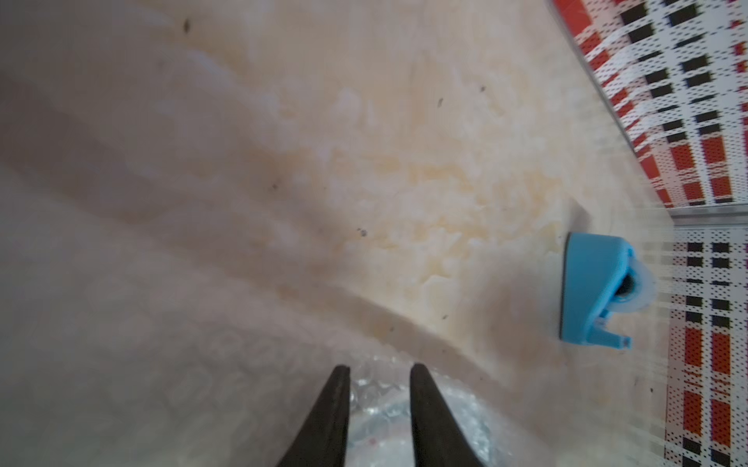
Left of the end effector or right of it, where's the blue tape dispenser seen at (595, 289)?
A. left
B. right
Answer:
B
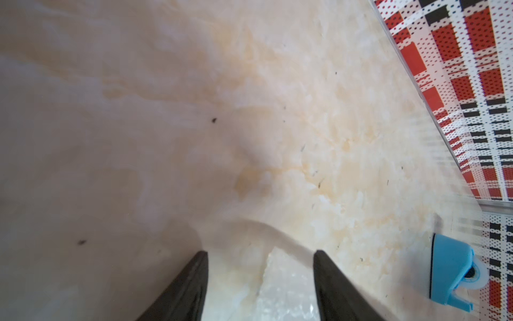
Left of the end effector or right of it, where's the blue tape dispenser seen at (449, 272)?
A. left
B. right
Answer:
B
